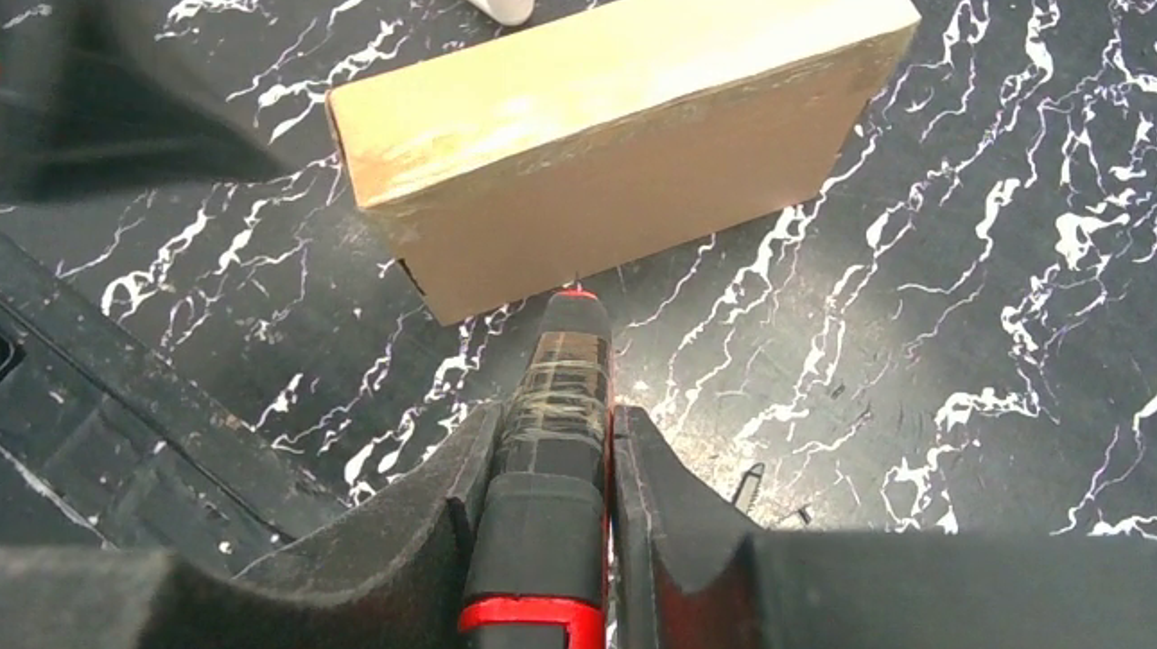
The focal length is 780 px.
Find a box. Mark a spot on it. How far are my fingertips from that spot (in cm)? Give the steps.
Where the fingertips would meet: pixel (557, 421), depth ≈ 14.9 cm
Box: pixel (643, 122), depth ≈ 33.9 cm
Ahead = object depth − fingertip depth = 33.9 − 14.9 = 19.0 cm
Right of the fingertips ≈ 2.7 cm
Down from the fingertips ≈ -10.7 cm
Straight-line distance = √(ahead² + right² + down²) = √(19.0² + 2.7² + (-10.7)²) = 22.0 cm
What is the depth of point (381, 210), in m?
0.325
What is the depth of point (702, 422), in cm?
47.7
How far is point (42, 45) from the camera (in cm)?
18.0
